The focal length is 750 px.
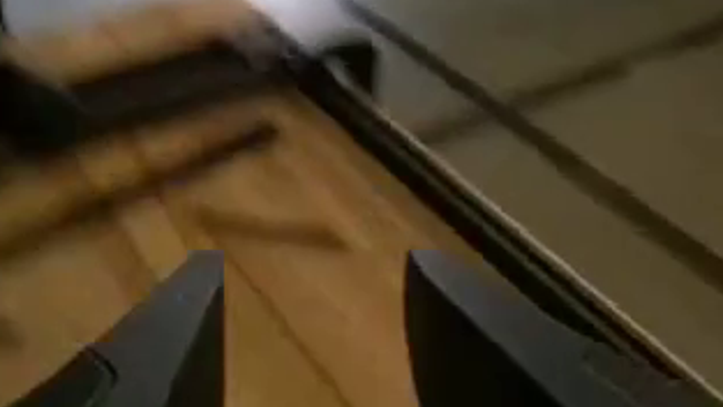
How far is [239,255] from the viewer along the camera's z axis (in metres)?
0.466

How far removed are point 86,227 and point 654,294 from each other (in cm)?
140.9

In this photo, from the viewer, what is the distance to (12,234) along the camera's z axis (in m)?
0.452

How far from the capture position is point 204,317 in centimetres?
8.2

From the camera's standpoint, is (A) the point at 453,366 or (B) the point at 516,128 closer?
(A) the point at 453,366

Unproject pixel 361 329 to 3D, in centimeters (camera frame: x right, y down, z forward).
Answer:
(-0.2, 7.1, 43.6)

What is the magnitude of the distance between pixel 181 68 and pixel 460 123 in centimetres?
149.0

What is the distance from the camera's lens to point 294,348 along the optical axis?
42.0 centimetres

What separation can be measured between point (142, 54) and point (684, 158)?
67.44 inches

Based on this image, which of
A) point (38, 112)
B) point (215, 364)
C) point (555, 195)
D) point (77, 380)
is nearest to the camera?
point (77, 380)

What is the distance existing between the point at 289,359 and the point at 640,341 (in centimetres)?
18.8

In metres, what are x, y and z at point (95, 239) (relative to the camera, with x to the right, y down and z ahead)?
(-0.168, 0.023, 0.460)

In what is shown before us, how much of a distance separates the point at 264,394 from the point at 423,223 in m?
0.167

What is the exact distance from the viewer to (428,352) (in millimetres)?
97

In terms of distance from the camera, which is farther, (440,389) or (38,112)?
(38,112)

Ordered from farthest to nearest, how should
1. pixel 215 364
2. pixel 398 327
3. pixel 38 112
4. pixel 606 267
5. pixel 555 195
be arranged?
pixel 555 195 > pixel 606 267 > pixel 398 327 > pixel 38 112 > pixel 215 364

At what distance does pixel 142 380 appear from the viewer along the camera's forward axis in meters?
0.067

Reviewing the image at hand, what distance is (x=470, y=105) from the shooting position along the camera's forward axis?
6.804 ft

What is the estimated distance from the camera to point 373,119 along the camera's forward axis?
0.562 metres

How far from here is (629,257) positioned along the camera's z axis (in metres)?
1.712

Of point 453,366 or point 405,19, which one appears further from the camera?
point 405,19

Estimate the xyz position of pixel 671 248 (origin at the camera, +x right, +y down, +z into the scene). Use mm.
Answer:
(660, 94, 1745)

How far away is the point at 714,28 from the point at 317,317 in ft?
8.057
